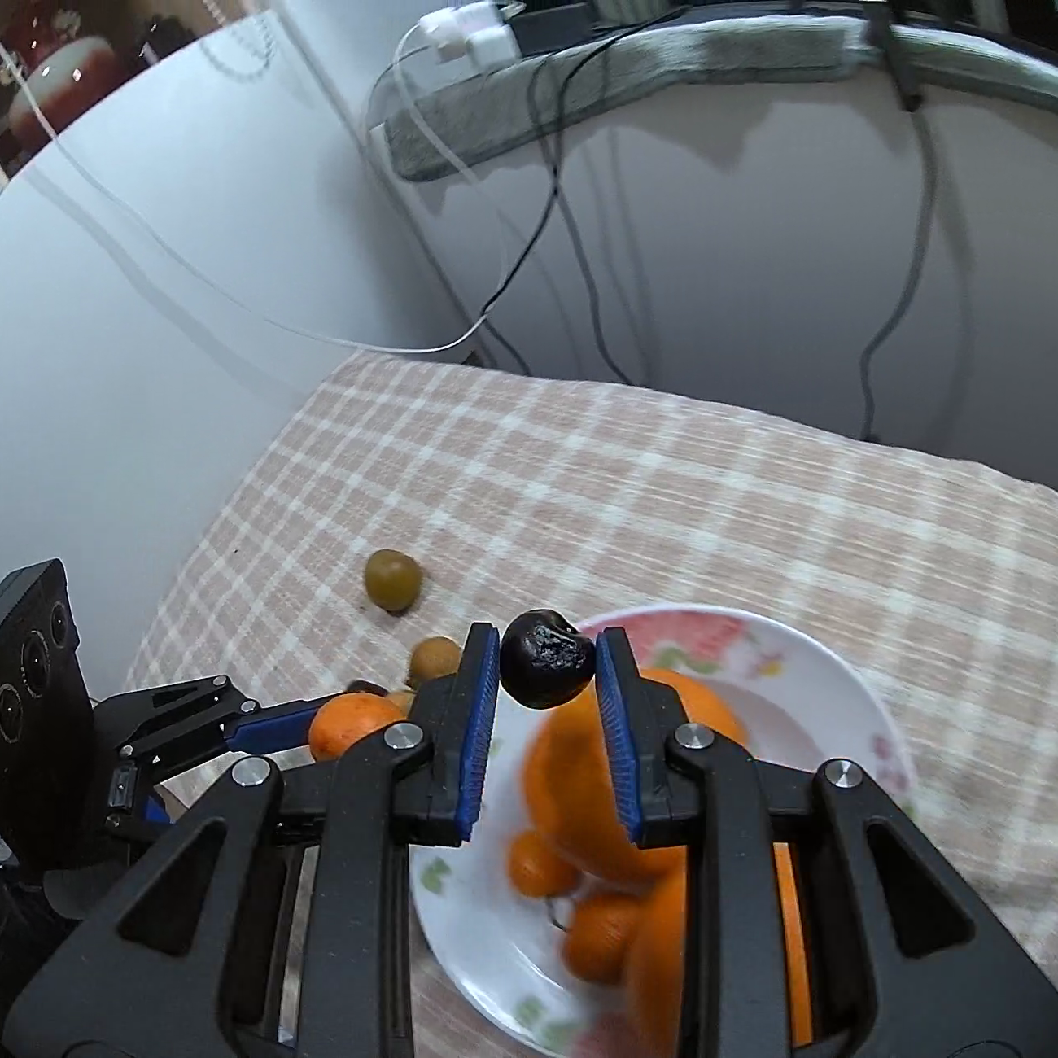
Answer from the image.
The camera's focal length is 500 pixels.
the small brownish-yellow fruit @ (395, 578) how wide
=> 3 centimeters
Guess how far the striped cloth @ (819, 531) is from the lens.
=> Depth: 20 centimeters.
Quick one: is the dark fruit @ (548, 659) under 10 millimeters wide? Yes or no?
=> No
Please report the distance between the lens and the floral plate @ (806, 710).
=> It's 15 centimeters away.
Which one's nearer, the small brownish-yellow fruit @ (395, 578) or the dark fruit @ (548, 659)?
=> Looks like the dark fruit.
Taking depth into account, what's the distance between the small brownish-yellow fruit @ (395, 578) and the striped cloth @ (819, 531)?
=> ~21 centimeters
